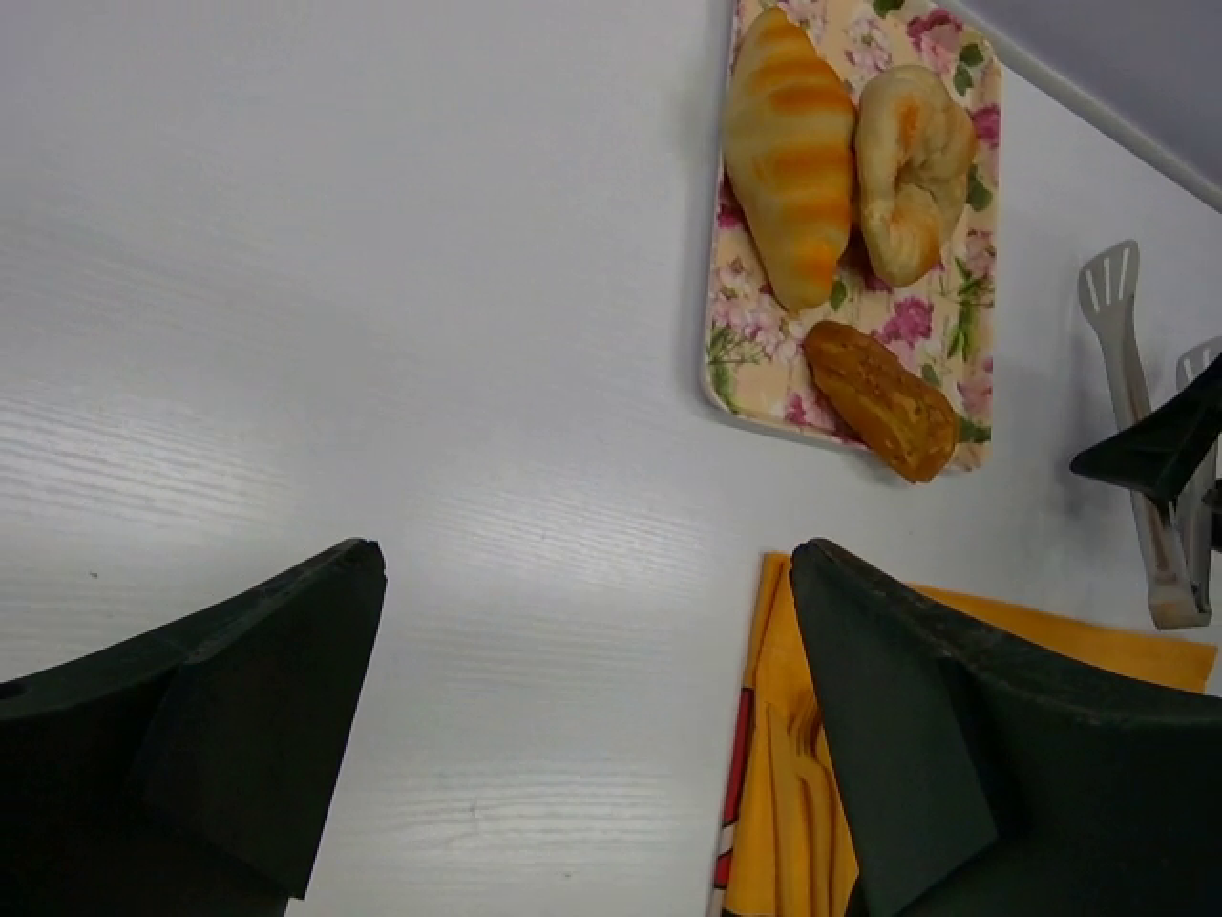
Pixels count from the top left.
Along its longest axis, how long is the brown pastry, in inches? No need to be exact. 4 in
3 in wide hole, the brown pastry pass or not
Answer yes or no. yes
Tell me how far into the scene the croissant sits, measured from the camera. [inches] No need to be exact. 14 in
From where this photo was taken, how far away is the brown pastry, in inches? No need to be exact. 15 in
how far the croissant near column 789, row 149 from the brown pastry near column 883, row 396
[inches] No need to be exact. 5 in
